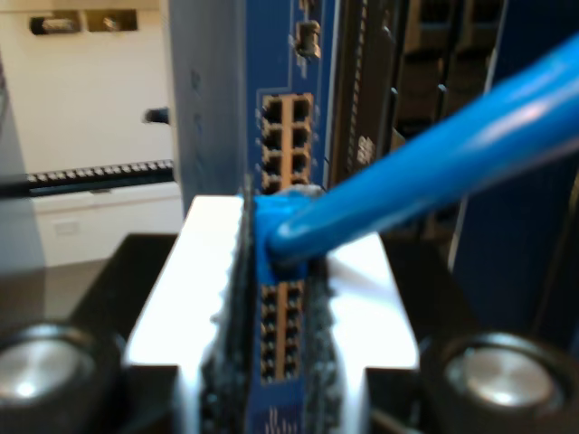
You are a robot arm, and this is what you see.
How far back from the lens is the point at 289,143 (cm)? 27.4 centimeters
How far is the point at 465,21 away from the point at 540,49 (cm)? 5.4 centimeters
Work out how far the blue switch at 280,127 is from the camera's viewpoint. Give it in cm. 27.0 centimeters
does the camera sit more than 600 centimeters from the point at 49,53 No
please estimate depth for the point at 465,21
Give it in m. 0.262 meters
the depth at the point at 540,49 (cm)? 28.9 centimeters
